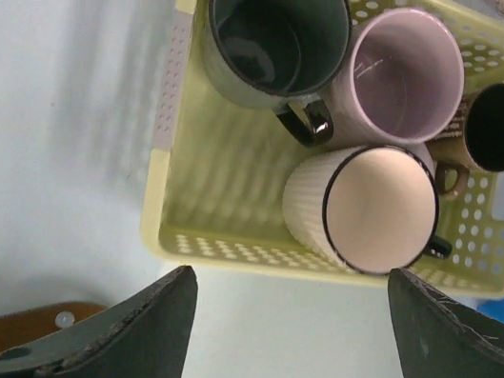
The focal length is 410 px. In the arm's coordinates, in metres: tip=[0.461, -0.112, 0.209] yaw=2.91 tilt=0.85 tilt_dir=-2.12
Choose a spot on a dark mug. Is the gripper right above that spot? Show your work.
Dark mug: at (276, 40)
Spot straight below the gripper: (213, 234)
Gap right in the image ≈ 0.052 m
Gap up in the image ≈ 0.156 m
Image right, in the arm's axes = (cos(yaw), sin(yaw)) = (cos(2.91), sin(2.91)) = (-0.973, 0.230)
Image up, in the arm's axes = (-sin(yaw), cos(yaw)) = (-0.230, -0.973)
Move = gap right × image right + gap up × image up = 0.052 × (-0.973, 0.230) + 0.156 × (-0.230, -0.973) = (-0.086, -0.140) m
Goal = tip + move = (0.461, -0.112) + (-0.086, -0.140) = (0.375, -0.252) m
Length of the move = √((-0.086)² + (-0.140)²) = 0.164 m
Lined up (within 0.02 m)? 0.164 ≥ 0.02, so no
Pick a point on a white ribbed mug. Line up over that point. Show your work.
White ribbed mug: at (361, 199)
Spot straight below the gripper: (213, 234)
Gap right in the image ≈ 0.089 m
Gap up in the image ≈ 0.028 m
Image right, in the arm's axes = (cos(yaw), sin(yaw)) = (cos(2.91), sin(2.91)) = (-0.973, 0.230)
Image up, in the arm's axes = (-sin(yaw), cos(yaw)) = (-0.230, -0.973)
Move = gap right × image right + gap up × image up = 0.089 × (-0.973, 0.230) + 0.028 × (-0.230, -0.973) = (-0.093, -0.007) m
Goal = tip + move = (0.461, -0.112) + (-0.093, -0.007) = (0.368, -0.119) m
Length of the move = √((-0.093)² + (-0.007)²) = 0.093 m
Lined up to begin with (within 0.02 m)? 0.093 ≥ 0.02, so no
